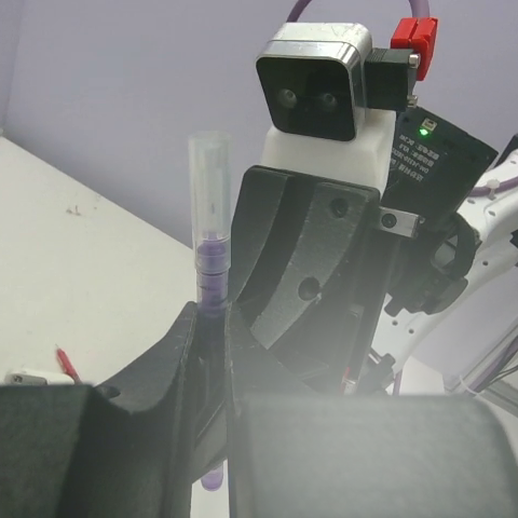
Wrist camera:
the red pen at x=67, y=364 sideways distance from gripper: 17.4 cm left
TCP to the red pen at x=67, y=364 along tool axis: 14.5 cm
